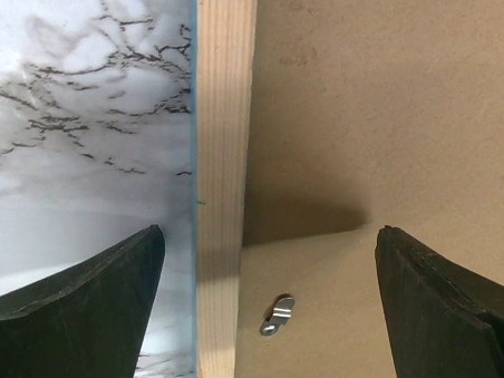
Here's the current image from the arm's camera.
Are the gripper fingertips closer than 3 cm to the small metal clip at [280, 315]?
No.

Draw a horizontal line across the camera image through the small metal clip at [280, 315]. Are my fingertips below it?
No.

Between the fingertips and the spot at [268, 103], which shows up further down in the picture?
The fingertips.

